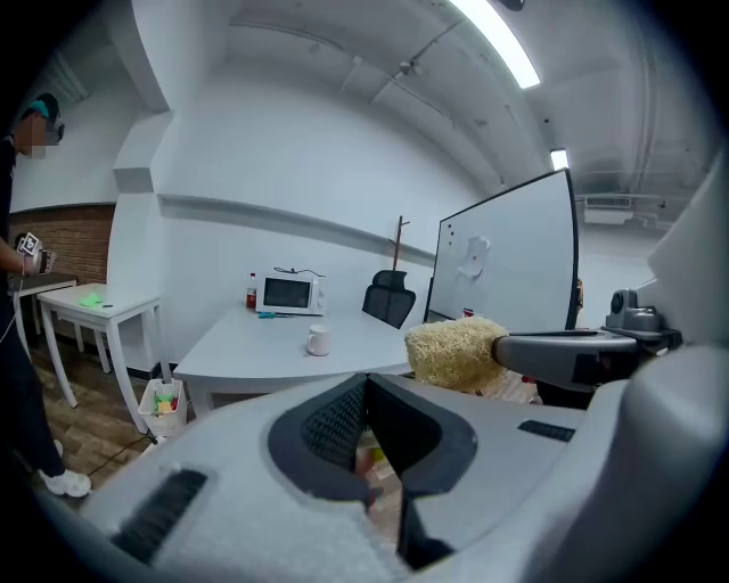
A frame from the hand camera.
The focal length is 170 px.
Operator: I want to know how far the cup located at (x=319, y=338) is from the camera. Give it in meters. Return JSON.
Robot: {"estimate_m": 0.57}
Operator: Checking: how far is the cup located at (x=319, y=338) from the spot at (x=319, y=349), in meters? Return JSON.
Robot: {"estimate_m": 0.04}
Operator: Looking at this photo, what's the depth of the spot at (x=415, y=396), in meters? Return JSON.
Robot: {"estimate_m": 0.07}
